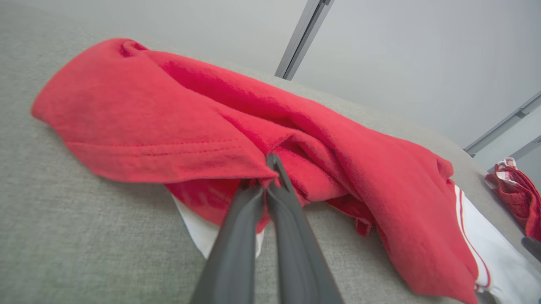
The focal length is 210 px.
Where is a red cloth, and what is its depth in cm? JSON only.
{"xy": [162, 118], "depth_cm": 9.5}
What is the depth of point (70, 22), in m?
0.229
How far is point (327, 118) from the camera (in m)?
0.129
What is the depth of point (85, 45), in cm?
20.1
